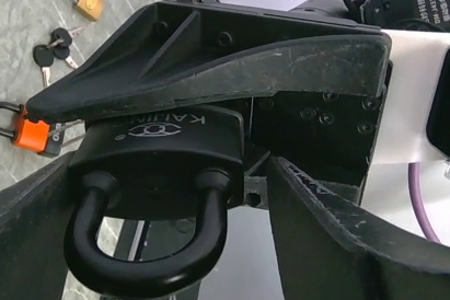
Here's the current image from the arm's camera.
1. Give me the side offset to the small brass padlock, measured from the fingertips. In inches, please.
left by 4.8
